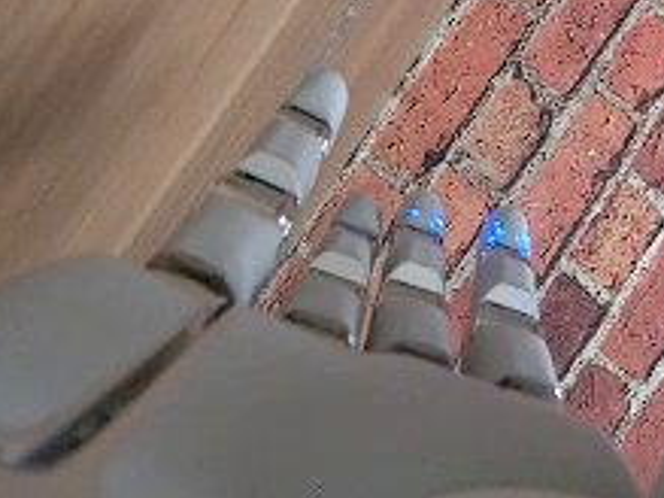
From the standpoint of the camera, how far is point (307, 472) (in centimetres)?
6.6

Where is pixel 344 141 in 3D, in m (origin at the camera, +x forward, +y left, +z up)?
(0.555, -0.015, 0.082)

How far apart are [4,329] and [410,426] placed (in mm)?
40

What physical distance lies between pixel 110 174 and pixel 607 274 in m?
0.469

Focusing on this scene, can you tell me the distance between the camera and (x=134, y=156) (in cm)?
26.2

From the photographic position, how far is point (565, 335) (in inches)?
23.31

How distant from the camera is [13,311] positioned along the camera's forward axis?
0.076 metres

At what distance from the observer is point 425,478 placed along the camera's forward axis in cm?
6.6

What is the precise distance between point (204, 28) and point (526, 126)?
42.0 cm

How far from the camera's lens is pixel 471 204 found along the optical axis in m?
0.604

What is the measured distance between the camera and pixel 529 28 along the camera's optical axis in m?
0.597

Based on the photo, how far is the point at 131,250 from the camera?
1.047ft

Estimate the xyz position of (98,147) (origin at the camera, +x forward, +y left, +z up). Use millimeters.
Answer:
(236, 71, 31)

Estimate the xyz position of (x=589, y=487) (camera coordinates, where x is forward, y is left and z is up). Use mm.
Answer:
(67, -27, -23)

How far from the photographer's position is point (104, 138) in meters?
0.236

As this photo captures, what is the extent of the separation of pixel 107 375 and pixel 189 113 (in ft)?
0.713
